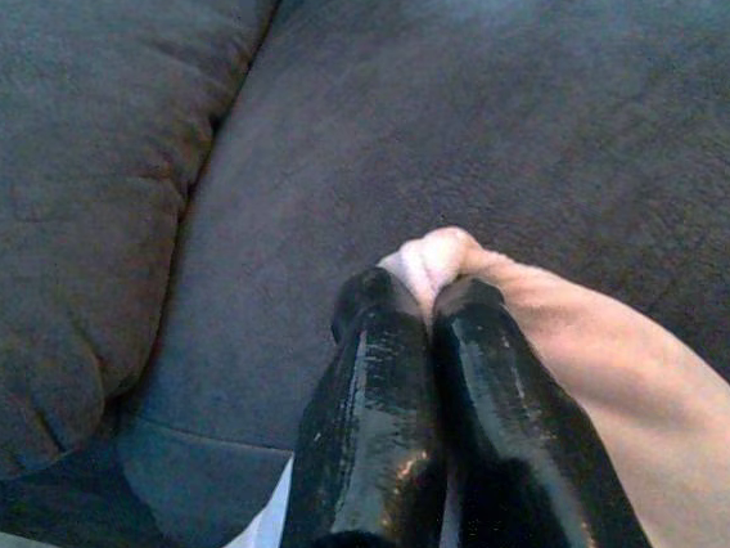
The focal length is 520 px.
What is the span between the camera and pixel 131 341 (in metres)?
0.23

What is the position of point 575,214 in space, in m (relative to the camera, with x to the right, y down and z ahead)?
(0.080, -0.023, 0.196)

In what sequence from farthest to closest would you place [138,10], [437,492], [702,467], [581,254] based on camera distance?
[138,10] → [581,254] → [702,467] → [437,492]

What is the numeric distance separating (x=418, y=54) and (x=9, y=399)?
0.809 ft

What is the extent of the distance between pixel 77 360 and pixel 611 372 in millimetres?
199

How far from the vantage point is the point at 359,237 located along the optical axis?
228 millimetres

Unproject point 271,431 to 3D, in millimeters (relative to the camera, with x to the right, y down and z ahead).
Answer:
(-40, 68, 224)

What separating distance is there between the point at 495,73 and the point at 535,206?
7.9cm

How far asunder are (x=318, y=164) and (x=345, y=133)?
0.071 feet

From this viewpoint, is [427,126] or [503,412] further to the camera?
[427,126]

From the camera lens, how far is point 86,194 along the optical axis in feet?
0.76

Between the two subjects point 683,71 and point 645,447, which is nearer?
point 645,447

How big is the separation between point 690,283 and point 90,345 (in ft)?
0.76

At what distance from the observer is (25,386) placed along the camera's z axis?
0.19m

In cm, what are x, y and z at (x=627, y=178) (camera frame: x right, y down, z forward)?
(9.9, -3.6, 19.4)

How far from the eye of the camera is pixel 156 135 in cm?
28.0

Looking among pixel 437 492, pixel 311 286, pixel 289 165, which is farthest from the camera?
pixel 289 165

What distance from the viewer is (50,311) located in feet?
0.67

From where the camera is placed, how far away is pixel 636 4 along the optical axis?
0.773 feet

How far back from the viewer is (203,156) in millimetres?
315

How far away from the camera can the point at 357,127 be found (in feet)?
0.86

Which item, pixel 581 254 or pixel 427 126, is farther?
pixel 427 126

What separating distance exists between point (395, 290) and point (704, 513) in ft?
0.21
